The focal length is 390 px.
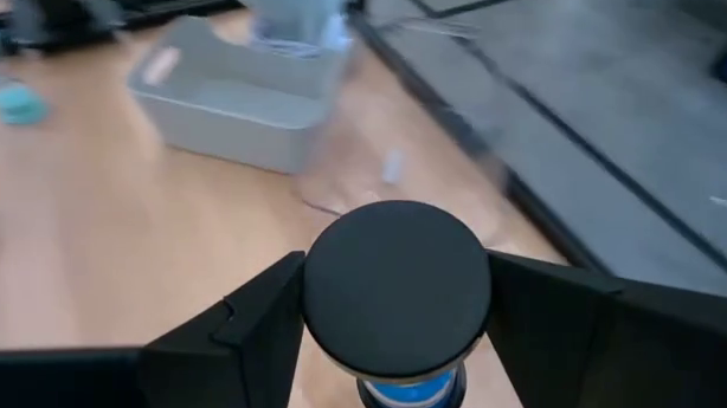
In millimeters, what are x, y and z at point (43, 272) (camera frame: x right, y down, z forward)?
(-288, 62, 338)

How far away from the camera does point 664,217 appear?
1.56 metres

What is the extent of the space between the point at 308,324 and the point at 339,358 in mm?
11

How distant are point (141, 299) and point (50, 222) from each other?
13.0 centimetres

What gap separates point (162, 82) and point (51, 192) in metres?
0.16

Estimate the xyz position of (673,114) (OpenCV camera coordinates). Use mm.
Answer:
(1541, -448, 1931)

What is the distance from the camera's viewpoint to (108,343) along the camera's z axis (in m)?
0.31

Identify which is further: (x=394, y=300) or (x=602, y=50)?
(x=602, y=50)

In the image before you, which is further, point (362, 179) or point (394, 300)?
point (362, 179)

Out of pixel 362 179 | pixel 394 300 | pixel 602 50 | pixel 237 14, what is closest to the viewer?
pixel 394 300

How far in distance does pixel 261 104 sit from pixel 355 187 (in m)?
0.17

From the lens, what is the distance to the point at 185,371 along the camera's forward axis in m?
0.04

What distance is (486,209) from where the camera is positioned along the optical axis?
0.43m

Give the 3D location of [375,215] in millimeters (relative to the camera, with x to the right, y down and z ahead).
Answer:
(3, 3, 103)

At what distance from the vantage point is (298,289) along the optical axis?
0.300 ft

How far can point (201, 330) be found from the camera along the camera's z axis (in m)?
0.06

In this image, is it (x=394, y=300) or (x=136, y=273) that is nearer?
(x=394, y=300)

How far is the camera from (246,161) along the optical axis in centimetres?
42.1

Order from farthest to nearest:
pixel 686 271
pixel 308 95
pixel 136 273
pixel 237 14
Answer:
pixel 686 271 > pixel 237 14 > pixel 308 95 > pixel 136 273

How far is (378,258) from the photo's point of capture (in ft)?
0.31

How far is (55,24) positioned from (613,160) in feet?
6.35

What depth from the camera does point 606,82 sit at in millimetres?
2035

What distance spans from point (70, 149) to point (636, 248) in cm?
172.1
